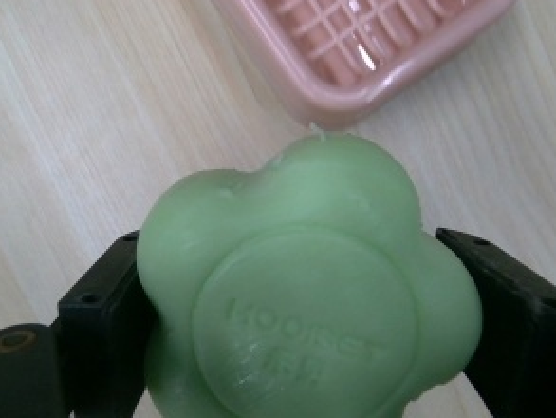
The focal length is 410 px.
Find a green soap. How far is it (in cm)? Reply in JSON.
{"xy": [317, 306], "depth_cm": 6.4}
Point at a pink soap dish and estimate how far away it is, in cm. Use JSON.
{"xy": [340, 46], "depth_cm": 14.8}
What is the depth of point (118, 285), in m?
0.071
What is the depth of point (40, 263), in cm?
17.1
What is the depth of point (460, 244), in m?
0.086
